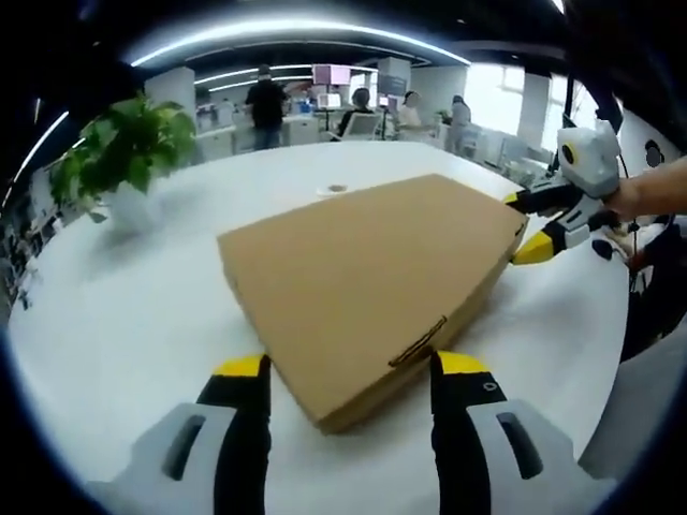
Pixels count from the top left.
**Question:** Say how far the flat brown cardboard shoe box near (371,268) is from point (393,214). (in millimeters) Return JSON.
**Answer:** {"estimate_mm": 72}

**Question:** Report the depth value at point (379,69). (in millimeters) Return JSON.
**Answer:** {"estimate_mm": 4640}

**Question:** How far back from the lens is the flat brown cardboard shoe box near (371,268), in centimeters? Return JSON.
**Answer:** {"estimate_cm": 12.8}

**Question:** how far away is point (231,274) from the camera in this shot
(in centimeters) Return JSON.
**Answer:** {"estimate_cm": 12.3}

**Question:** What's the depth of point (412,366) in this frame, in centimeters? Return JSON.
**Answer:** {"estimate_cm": 10.3}

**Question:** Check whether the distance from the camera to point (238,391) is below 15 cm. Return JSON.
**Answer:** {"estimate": true}

